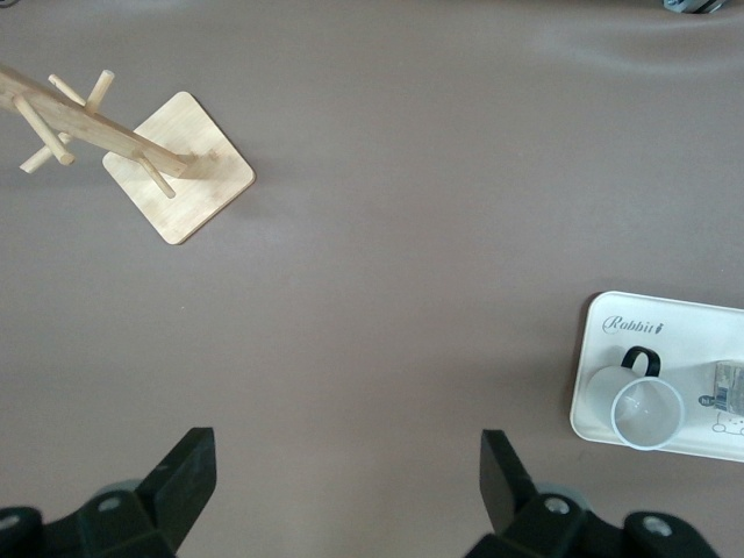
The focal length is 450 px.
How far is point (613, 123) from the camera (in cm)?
63.8
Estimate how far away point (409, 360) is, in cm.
65.8
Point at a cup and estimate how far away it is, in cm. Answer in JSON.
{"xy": [642, 407], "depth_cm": 64.7}
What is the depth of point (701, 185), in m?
0.642
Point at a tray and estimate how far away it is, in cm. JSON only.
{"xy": [693, 336], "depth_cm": 65.3}
